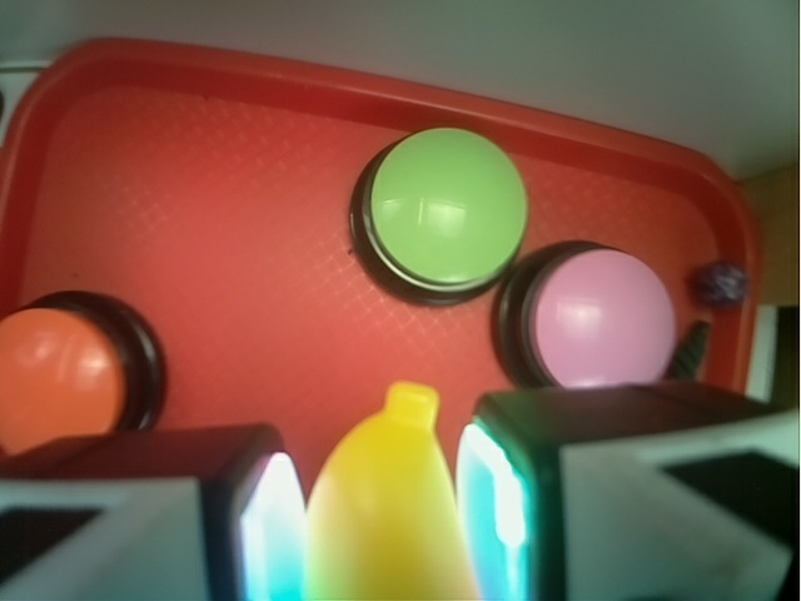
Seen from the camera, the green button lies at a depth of 177 mm.
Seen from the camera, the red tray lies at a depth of 203 mm.
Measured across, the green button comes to 68 mm.
